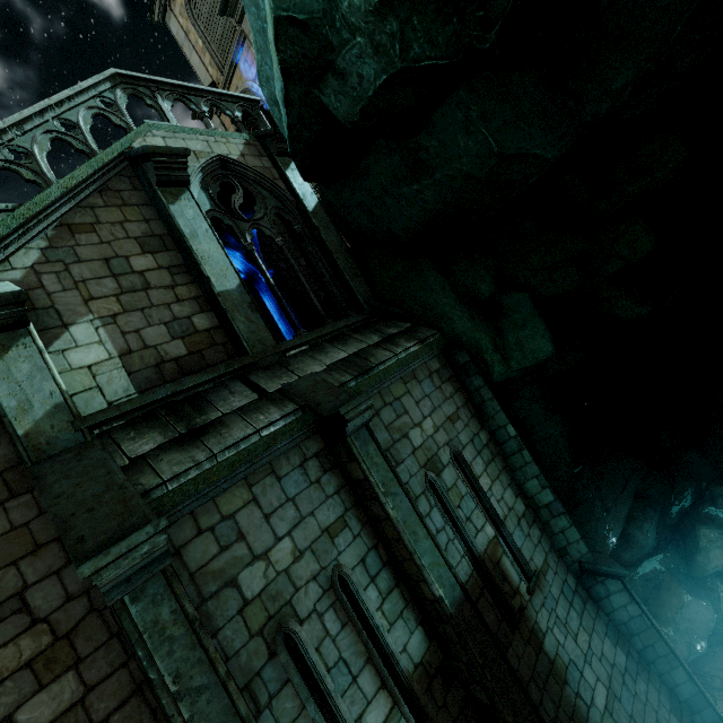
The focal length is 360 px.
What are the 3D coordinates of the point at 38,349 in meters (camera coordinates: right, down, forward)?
(-4.09, -0.15, 4.59)

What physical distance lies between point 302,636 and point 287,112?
7.52m

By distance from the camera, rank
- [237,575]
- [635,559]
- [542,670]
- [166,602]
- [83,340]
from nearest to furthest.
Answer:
[166,602], [237,575], [83,340], [542,670], [635,559]

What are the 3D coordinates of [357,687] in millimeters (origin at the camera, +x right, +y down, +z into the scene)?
(-51, 4194, 4652)

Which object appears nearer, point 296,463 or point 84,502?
point 84,502

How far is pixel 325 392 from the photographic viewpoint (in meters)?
5.86

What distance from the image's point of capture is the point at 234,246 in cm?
1063

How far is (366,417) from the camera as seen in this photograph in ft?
18.3

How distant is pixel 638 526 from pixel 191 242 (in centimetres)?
1684

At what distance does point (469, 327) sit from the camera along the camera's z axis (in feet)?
26.6

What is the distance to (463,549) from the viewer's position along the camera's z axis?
655cm

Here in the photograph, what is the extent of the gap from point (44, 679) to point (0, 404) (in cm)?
301

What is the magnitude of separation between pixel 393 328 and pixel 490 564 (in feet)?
16.7

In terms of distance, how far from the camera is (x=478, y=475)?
757cm

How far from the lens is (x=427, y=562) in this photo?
17.5ft

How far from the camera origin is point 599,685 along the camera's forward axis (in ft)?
22.9

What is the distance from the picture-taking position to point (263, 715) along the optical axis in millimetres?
3996

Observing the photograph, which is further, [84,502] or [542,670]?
[542,670]

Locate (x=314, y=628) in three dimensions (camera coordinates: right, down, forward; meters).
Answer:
(-0.60, 3.42, 4.63)

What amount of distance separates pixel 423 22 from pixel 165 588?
20.6 feet

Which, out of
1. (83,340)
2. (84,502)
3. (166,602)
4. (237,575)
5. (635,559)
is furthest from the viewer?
(635,559)

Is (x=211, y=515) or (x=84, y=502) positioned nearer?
(x=84, y=502)

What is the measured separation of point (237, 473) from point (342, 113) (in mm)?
5175
